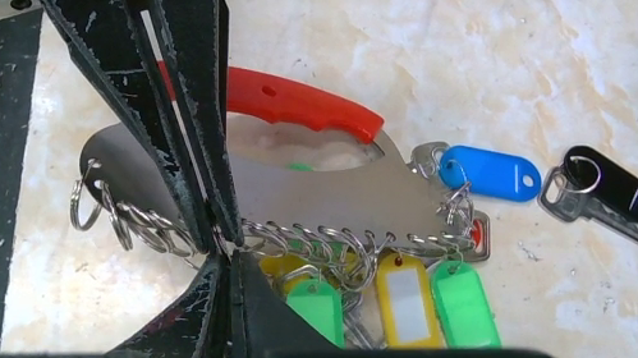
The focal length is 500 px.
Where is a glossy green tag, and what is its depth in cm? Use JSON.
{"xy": [464, 312], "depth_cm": 21.2}
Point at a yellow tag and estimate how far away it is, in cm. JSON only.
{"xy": [404, 288], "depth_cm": 21.2}
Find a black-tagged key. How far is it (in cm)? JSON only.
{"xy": [595, 173], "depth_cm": 22.9}
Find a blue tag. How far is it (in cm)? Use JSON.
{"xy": [500, 175], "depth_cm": 22.3}
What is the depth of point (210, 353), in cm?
7.9
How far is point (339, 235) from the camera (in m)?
0.190
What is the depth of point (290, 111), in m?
0.218
